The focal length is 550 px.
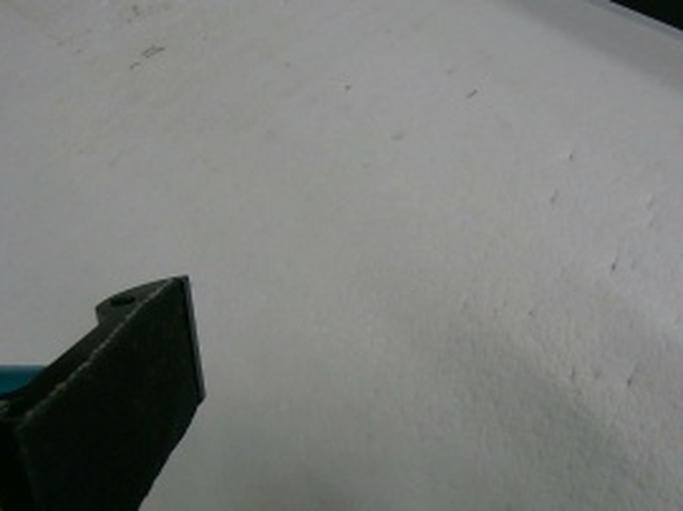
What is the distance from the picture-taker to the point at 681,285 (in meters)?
0.14

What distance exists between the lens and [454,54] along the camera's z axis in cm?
20.3

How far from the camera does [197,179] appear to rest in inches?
7.18

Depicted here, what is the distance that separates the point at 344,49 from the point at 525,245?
11.1 centimetres

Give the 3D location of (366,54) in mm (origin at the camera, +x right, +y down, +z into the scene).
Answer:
(10, -76, 209)

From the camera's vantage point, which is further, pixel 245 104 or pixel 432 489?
pixel 245 104

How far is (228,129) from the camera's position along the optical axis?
195 millimetres

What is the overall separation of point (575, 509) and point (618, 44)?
0.548 feet

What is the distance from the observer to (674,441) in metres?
0.12

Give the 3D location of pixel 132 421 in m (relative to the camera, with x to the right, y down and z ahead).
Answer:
(-0.028, 0.022, 0.076)

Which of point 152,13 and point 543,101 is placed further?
point 152,13

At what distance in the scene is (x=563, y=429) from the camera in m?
0.12

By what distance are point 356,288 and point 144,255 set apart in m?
0.06

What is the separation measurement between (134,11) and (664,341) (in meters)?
0.24

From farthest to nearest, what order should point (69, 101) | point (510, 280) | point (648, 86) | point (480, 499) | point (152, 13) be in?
point (152, 13) → point (69, 101) → point (648, 86) → point (510, 280) → point (480, 499)

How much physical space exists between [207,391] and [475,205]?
9.1cm

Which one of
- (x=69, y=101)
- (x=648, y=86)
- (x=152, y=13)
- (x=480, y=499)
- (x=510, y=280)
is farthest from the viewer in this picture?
(x=152, y=13)

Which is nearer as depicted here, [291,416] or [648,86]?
[291,416]

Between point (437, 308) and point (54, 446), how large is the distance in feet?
0.33

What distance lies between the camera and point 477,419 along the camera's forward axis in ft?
0.41

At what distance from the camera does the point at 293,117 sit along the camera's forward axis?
0.19m

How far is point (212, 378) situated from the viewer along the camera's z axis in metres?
0.14

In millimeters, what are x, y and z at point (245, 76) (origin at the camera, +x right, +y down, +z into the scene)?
(-35, -66, 211)
